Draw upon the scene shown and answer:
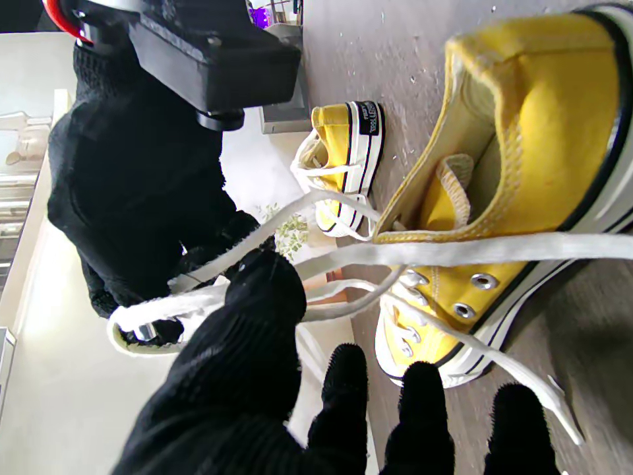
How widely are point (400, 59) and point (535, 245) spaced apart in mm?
234

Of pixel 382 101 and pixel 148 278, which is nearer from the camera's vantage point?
pixel 148 278

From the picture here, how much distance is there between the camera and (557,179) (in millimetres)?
91

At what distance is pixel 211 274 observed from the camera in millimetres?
160

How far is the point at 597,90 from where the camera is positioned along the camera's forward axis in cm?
8.3

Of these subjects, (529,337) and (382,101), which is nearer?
(529,337)

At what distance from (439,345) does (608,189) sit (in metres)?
0.099

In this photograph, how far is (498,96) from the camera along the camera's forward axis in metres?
0.085

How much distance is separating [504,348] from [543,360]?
0.028 metres

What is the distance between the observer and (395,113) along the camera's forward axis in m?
0.308

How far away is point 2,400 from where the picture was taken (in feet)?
1.637

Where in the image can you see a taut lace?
(506, 249)

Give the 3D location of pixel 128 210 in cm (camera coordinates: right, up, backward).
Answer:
(-7.5, 1.0, -14.6)

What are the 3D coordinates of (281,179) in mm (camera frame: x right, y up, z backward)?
(-71, 117, -739)

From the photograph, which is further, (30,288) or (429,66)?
(30,288)

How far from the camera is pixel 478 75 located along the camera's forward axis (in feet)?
0.281

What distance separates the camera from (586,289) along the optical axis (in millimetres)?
128

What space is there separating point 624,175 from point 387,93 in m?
0.260
